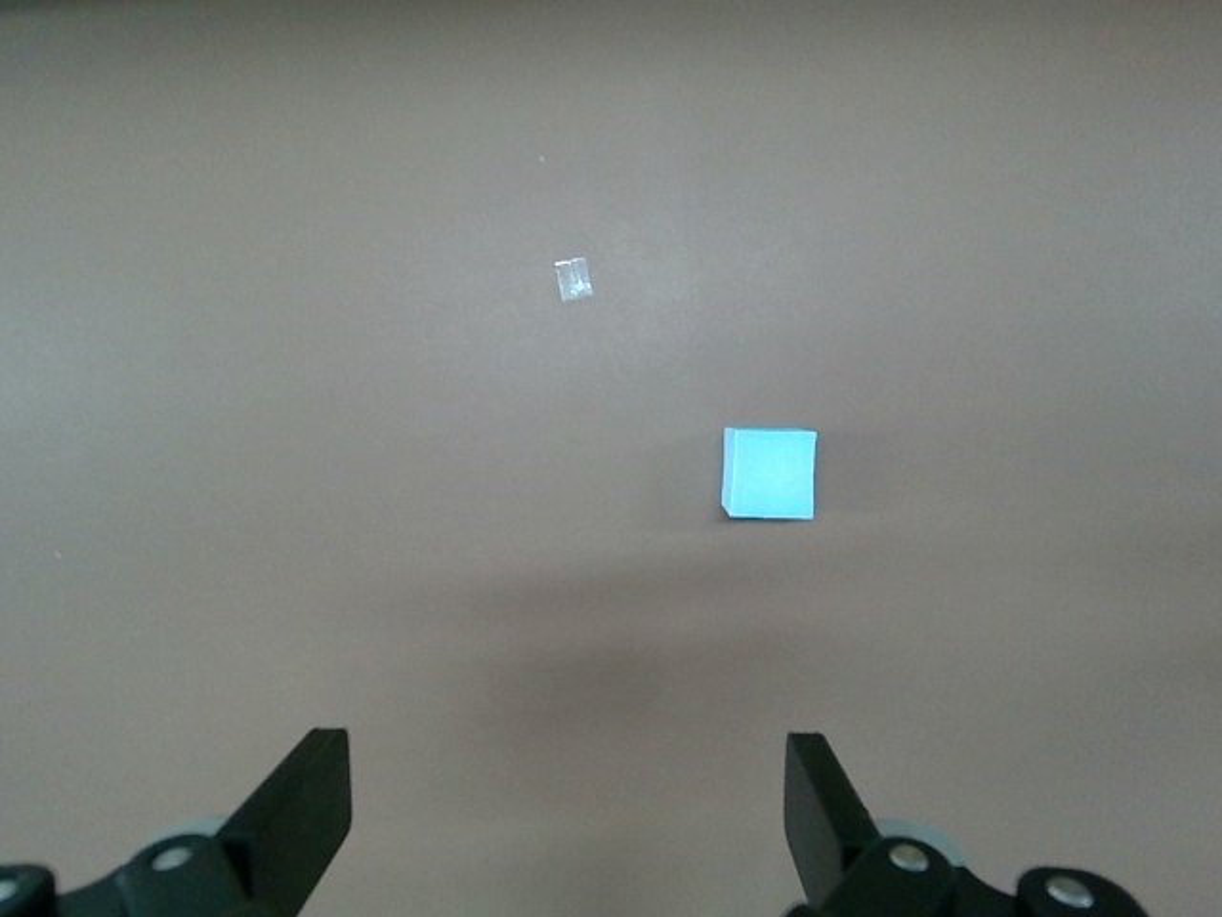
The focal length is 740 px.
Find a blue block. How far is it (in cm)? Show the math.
Location: (770, 474)
Edges: (723, 472), (816, 475)
Size in pixels = √((816 - 723)² + (475 - 472)²) = 93 px
True size ≈ 6.7 cm
Depth = focal length × true size / size in pixels = 740 × 6.7 / 93 = 53.3 cm
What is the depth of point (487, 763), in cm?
60.6
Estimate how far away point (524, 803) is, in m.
0.608
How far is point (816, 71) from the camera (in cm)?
54.5
